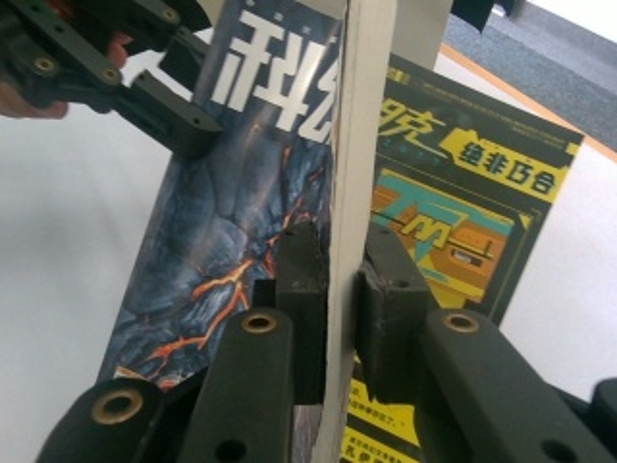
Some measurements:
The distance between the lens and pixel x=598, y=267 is 305 millimeters.
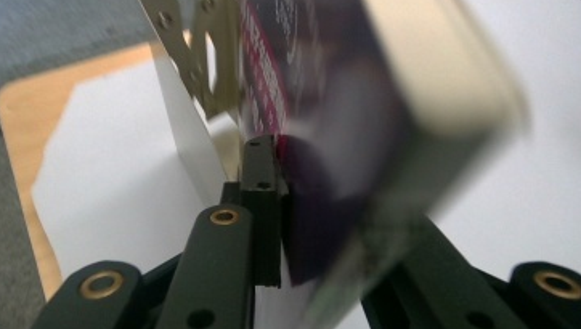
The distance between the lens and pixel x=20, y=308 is 790 millimeters.
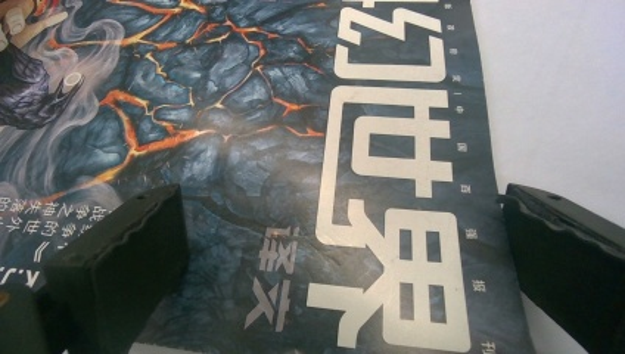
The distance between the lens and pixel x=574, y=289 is 62 millimeters.
